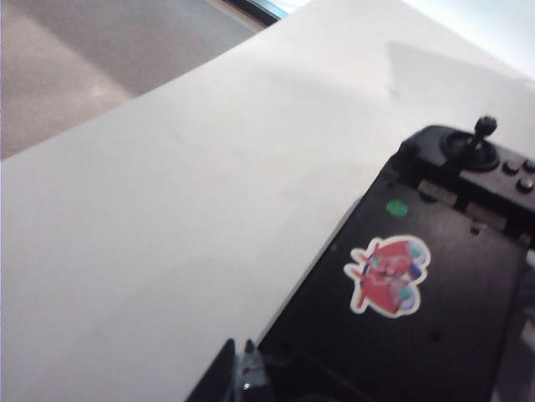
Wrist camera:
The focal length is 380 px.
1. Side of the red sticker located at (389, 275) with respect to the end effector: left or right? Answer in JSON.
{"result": "right"}
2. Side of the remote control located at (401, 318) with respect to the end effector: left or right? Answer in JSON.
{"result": "right"}
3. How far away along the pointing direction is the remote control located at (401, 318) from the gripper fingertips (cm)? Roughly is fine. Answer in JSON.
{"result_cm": 5}
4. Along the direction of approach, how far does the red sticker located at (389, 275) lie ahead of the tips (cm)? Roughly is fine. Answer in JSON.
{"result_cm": 7}
